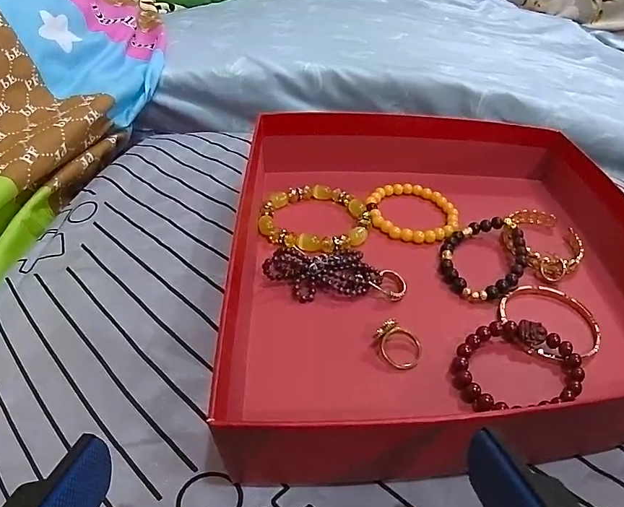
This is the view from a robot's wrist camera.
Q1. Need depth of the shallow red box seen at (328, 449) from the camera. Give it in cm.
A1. Estimated at 12.9 cm.

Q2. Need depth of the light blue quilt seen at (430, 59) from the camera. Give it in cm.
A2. Estimated at 49.0 cm.

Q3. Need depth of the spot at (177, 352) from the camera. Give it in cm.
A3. Estimated at 20.0 cm.

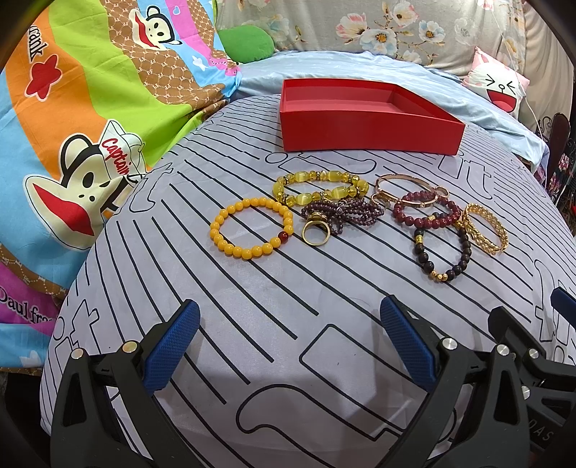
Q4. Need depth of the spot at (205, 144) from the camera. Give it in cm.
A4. Estimated at 28.2 cm.

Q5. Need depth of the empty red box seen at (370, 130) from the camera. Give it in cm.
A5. Estimated at 21.4 cm.

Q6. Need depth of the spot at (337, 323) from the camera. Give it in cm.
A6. Estimated at 11.7 cm.

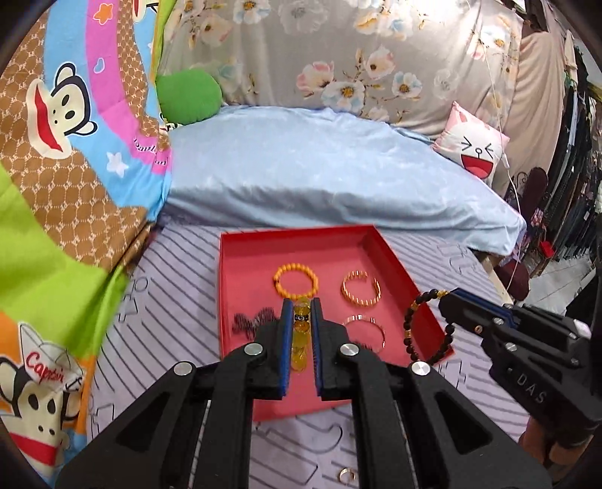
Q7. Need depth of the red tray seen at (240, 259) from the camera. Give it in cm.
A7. Estimated at 33.7 cm.

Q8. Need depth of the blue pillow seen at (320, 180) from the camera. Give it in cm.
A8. Estimated at 48.9 cm.

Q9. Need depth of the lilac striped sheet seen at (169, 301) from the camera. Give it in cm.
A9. Estimated at 26.7 cm.

